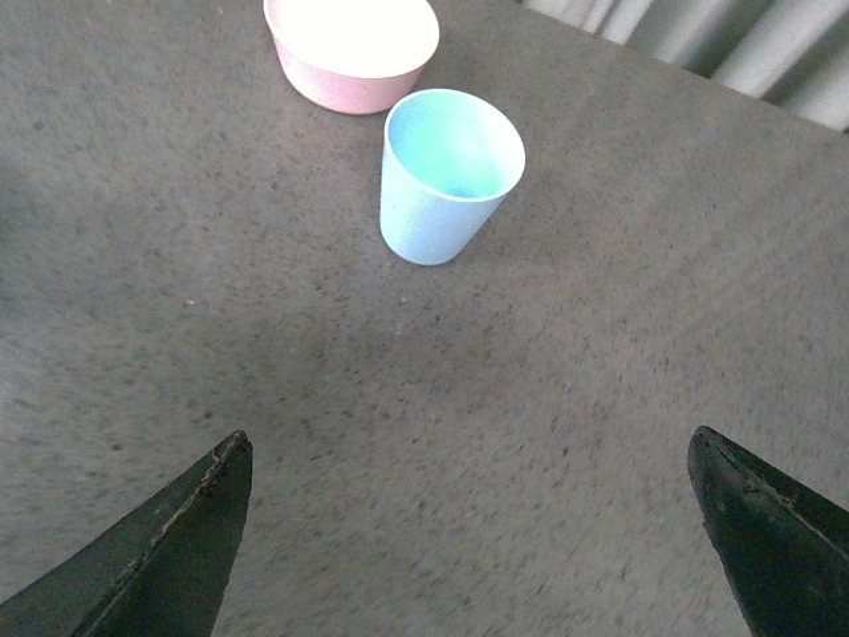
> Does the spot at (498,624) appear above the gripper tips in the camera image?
no
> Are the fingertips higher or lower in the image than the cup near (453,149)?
lower
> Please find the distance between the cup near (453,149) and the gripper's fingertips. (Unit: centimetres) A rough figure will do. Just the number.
26
